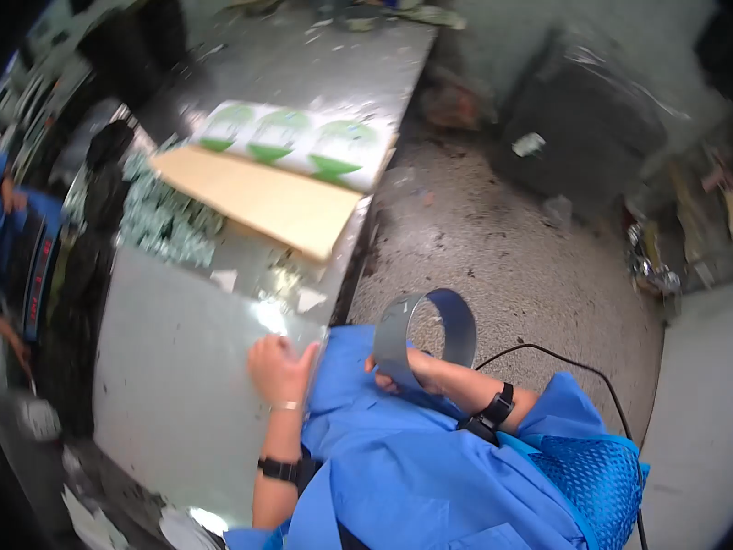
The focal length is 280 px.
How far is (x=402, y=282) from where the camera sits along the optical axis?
1212 millimetres

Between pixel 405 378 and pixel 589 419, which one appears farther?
pixel 405 378

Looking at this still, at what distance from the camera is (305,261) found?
0.52 m

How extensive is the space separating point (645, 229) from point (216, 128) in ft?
7.93

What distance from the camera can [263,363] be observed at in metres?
0.42

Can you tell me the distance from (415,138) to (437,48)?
572 mm

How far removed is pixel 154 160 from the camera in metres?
0.55

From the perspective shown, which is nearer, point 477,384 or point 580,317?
point 477,384

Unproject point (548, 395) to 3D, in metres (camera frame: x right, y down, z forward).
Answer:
(0.238, 0.162, 0.289)

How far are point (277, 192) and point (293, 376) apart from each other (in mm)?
347

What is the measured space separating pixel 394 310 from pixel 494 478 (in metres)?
0.29

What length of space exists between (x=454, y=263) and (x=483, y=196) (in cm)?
41.4

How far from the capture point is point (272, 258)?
52.9 cm

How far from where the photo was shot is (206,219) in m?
0.53

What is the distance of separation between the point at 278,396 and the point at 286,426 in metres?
0.05

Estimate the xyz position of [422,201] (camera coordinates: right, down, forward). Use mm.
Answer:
(260, -346, 1268)

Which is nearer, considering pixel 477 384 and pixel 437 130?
pixel 477 384

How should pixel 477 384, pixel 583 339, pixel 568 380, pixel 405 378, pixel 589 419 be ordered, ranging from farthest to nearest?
pixel 583 339 → pixel 405 378 → pixel 477 384 → pixel 568 380 → pixel 589 419

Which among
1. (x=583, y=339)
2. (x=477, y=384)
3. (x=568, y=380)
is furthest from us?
(x=583, y=339)

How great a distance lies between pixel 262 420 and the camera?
0.44m

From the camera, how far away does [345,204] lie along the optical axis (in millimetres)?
534

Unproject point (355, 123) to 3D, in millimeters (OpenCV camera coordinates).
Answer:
(-29, -345, 576)

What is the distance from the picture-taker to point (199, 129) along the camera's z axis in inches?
22.69
